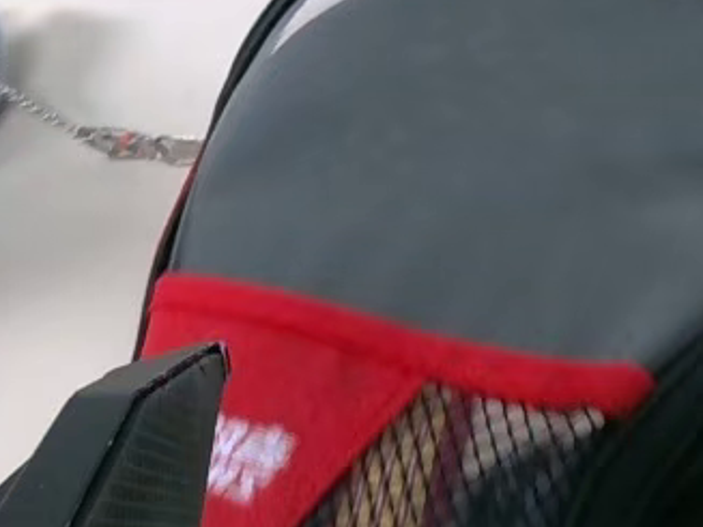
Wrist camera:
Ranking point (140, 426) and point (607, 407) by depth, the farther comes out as point (607, 407).
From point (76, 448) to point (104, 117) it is 27.3 cm.
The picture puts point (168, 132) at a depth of 31.0 cm.
